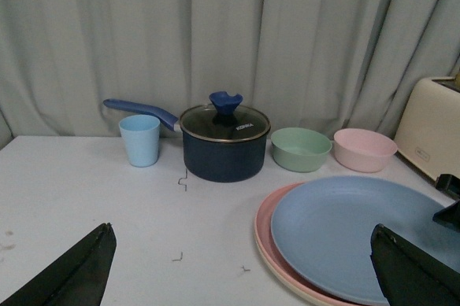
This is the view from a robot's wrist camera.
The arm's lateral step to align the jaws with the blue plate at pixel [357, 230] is 20.8 centimetres right.
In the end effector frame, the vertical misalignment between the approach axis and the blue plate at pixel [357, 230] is 24.4 centimetres down.
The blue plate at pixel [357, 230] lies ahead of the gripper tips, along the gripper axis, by 26.2 centimetres.
